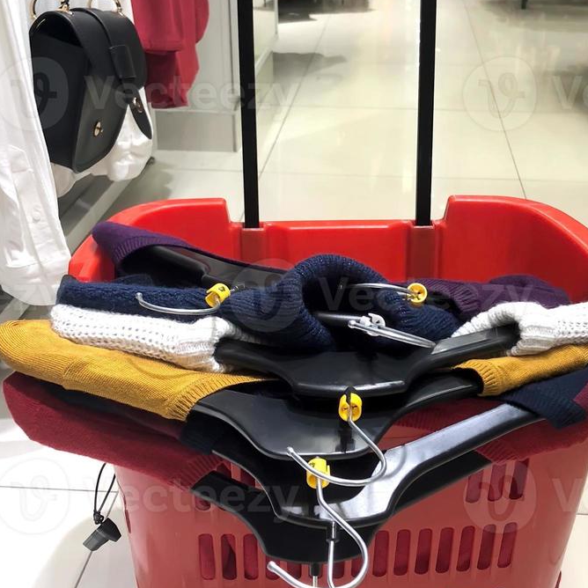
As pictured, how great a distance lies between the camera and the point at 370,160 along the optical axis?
2.19 meters

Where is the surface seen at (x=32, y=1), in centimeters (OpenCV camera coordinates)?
(-35, -39, 121)

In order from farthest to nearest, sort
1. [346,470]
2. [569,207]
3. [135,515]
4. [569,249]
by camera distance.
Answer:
[569,207], [569,249], [135,515], [346,470]

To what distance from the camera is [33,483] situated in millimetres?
1102

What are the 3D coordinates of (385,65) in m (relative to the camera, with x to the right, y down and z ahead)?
(0.32, -0.79, 3.05)

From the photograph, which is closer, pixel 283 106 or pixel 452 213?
pixel 452 213

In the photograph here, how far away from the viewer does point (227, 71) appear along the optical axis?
2.21 m

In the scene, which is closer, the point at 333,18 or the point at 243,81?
the point at 243,81

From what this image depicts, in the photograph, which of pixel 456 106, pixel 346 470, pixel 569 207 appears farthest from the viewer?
pixel 456 106

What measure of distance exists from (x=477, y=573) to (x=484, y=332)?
22cm

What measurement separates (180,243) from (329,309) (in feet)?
0.69

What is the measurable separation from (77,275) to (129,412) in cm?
22

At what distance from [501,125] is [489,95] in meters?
0.32

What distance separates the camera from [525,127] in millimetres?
2413

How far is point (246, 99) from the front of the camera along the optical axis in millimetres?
860

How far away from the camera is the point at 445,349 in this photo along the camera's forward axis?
1.93 ft

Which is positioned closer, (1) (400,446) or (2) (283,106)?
(1) (400,446)

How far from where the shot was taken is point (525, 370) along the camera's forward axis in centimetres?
58

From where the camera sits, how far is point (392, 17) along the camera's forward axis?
3769mm

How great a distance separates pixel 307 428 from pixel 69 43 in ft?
2.60

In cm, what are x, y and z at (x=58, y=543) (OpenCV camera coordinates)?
(-27, 28, 101)

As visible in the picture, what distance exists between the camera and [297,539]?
56 centimetres

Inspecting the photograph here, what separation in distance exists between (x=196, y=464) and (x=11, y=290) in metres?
0.64
